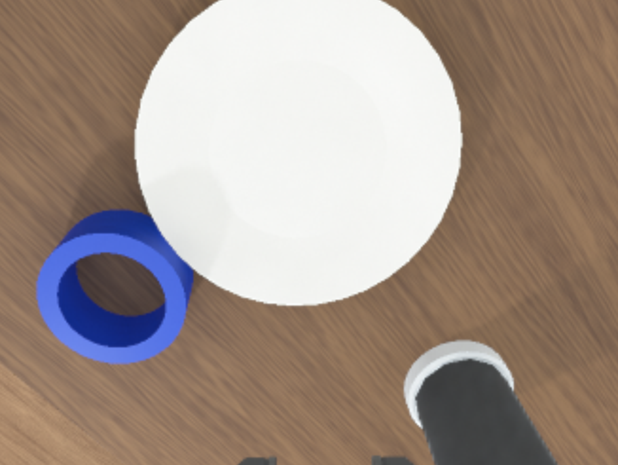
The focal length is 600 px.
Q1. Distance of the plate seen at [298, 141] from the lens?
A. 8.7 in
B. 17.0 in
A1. B

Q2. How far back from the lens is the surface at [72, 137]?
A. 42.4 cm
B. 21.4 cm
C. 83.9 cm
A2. A

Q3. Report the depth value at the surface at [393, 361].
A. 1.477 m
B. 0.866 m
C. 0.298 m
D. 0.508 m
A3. D

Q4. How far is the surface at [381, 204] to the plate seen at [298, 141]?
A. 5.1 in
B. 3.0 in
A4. B

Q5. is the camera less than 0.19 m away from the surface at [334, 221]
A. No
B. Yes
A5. A

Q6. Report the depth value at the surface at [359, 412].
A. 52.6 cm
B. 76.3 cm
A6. A

